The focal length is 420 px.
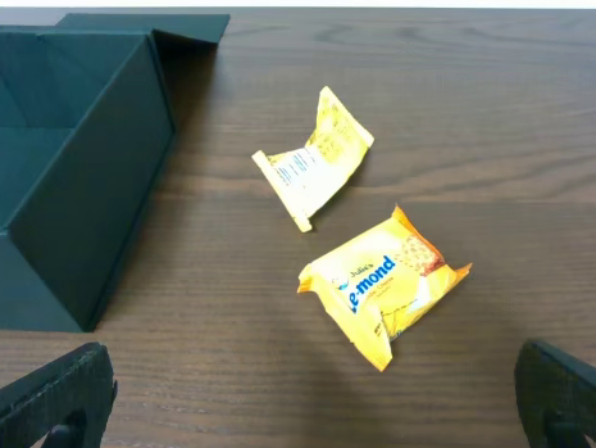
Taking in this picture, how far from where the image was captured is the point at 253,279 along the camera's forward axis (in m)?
0.237

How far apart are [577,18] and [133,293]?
56.8cm

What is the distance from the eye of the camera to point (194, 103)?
0.365m

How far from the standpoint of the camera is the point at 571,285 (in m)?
0.230

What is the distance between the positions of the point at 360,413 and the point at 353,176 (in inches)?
6.38

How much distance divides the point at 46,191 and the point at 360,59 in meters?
0.327

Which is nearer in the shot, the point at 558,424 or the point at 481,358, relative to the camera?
the point at 558,424

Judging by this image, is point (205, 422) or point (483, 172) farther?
point (483, 172)

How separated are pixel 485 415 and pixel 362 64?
0.332 m

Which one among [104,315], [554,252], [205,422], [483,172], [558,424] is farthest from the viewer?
[483,172]

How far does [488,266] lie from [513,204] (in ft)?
0.199

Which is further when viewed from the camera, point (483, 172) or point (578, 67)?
point (578, 67)

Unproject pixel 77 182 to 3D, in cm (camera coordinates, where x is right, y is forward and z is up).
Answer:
(-10.7, 20.4, 2.0)

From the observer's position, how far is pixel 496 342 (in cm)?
20.8

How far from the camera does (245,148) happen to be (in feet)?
1.048

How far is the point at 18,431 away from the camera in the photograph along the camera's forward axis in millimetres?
71

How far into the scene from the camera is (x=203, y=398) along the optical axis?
19.3 centimetres

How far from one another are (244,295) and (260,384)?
0.051m

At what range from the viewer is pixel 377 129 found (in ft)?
1.095

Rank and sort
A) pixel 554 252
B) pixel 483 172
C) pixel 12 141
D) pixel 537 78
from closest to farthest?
pixel 554 252 → pixel 483 172 → pixel 12 141 → pixel 537 78

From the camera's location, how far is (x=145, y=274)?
24.1cm

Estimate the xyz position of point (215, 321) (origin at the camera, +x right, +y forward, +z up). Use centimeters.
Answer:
(-4.3, 21.9, -5.1)

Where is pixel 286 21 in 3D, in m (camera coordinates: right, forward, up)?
(-0.013, 0.482, 0.236)
